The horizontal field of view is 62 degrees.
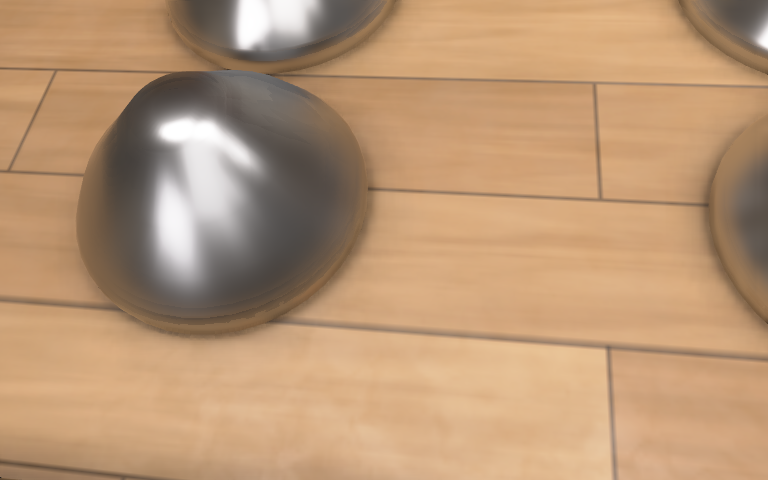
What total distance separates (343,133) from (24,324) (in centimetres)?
31.2

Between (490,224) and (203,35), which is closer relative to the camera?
(490,224)

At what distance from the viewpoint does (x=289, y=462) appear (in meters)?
0.462

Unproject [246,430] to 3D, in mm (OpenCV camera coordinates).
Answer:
(-102, 142, 476)

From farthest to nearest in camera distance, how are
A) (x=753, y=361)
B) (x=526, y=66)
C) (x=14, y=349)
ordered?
1. (x=526, y=66)
2. (x=14, y=349)
3. (x=753, y=361)

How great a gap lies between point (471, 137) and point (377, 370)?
0.233m

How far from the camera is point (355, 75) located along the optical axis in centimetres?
63.7

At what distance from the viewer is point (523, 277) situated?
1.692 feet

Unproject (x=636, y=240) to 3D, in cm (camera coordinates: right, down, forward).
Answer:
(20.6, 0.0, 52.2)

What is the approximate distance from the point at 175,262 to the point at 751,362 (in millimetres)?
429

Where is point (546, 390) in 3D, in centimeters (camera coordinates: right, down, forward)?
(11.9, 11.1, 47.1)

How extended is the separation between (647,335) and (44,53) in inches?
26.09

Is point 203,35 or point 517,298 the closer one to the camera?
point 517,298

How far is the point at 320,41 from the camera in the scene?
0.629 meters

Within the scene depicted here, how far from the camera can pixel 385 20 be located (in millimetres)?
670

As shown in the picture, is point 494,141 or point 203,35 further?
point 203,35

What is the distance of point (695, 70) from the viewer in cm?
60.2

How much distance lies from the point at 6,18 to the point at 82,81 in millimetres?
155

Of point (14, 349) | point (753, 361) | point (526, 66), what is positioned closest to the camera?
point (753, 361)

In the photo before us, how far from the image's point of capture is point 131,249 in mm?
484

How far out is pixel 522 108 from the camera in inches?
23.56

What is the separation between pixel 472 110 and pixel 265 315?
0.890ft

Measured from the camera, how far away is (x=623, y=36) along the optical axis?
0.630 metres
